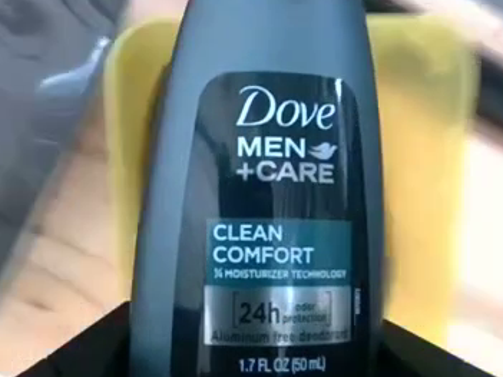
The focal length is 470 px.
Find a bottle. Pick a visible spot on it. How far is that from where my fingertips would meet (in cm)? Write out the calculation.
Where the fingertips would meet: at (240, 322), depth ≈ 10.9 cm
Bottle: at (257, 306), depth ≈ 6.7 cm
Ahead = object depth - fingertip depth = 6.7 - 10.9 = -4.2 cm
Right of the fingertips ≈ -0.2 cm
Down from the fingertips ≈ -0.9 cm
Total distance = √(ahead² + right² + down²) = √((-4.2)² + (-0.2)² + (-0.9)²) = 4.3 cm
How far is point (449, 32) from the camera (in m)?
0.159
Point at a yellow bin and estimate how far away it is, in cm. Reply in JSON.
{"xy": [426, 62], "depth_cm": 16.1}
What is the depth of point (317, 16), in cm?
7.1
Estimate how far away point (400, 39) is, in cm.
16.1
